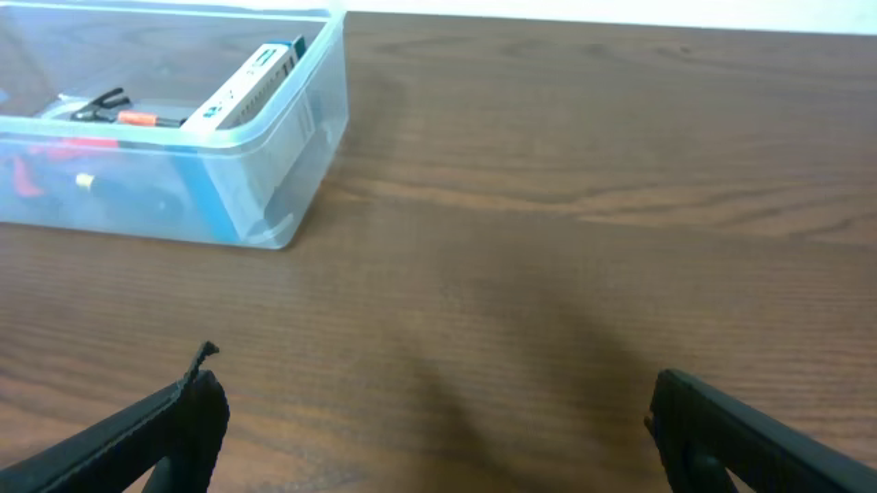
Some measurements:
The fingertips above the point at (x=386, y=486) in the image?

Yes.

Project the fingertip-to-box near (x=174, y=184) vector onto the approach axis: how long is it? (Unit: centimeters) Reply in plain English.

Along the gripper's pointing direction, the box lies ahead of the fingertips by 17.2 centimetres.

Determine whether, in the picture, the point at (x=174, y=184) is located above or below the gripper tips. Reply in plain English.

The point at (x=174, y=184) appears above the gripper tips in the picture.

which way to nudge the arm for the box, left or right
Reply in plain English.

To line up with the box, the gripper must shift left.

